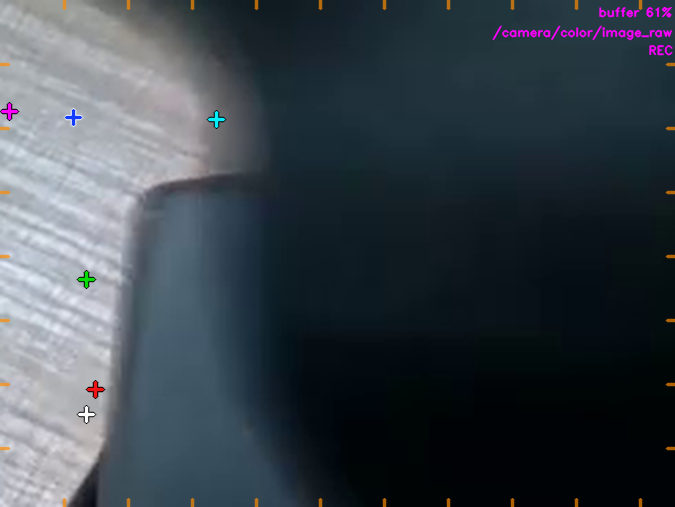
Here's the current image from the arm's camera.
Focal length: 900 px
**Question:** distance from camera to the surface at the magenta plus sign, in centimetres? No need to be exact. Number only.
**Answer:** 18

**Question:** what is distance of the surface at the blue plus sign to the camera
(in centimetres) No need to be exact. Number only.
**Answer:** 18

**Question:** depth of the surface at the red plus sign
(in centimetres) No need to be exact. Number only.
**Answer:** 16

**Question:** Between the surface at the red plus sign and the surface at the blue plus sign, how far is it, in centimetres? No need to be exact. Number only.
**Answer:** 5

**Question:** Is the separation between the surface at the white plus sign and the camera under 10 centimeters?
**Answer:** no

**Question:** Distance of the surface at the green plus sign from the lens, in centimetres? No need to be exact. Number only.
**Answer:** 17

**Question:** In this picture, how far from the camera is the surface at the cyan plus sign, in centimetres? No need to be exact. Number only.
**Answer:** 18

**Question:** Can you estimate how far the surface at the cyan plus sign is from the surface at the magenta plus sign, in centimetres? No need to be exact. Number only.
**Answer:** 4

